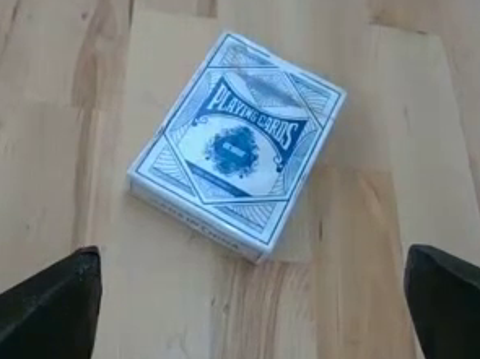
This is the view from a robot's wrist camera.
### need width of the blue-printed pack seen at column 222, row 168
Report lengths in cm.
6.4 cm

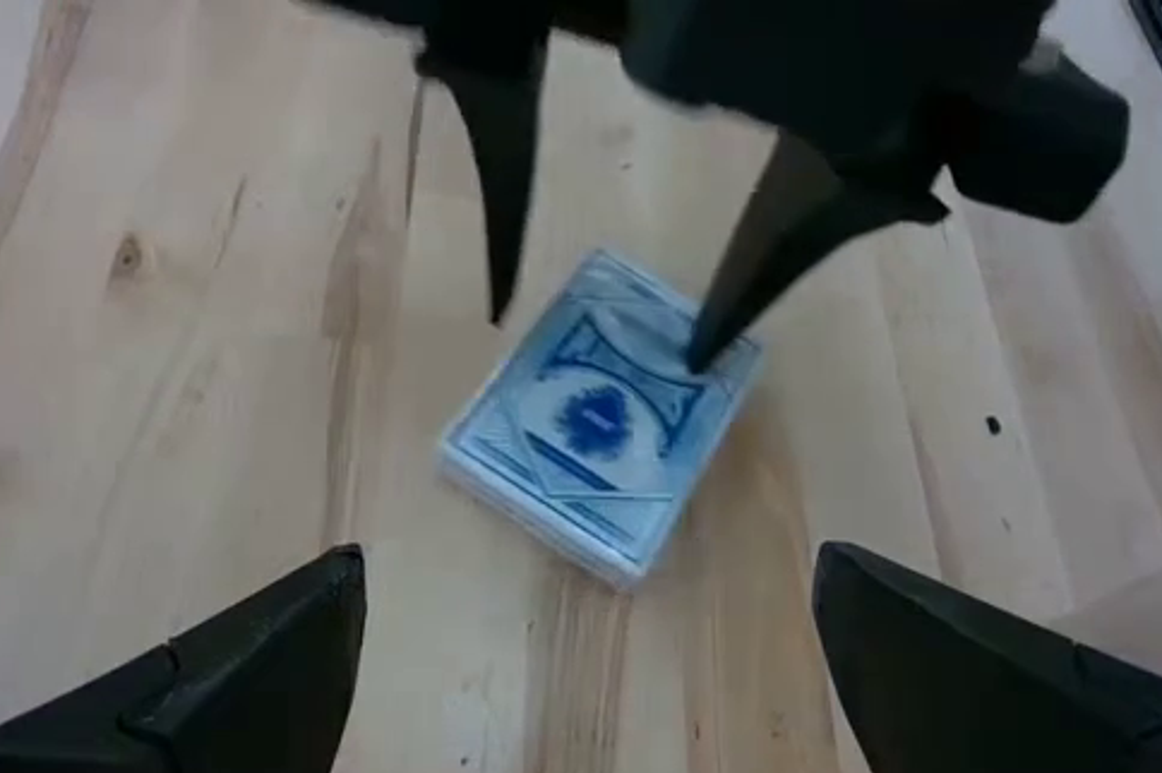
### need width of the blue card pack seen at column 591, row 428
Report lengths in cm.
6.3 cm

